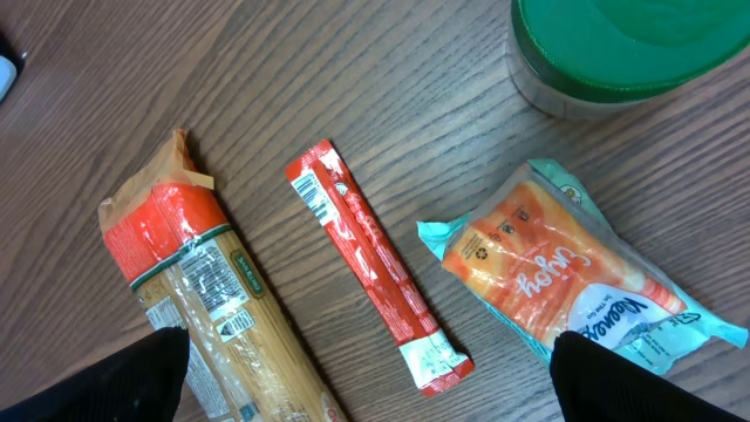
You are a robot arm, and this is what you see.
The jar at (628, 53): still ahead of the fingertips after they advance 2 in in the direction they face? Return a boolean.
False
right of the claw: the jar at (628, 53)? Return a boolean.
True
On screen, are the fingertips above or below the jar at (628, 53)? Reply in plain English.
In the picture, the fingertips are below the jar at (628, 53).
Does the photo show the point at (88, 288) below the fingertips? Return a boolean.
False.
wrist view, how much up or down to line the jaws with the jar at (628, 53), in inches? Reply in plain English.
Go 2.6 in up.
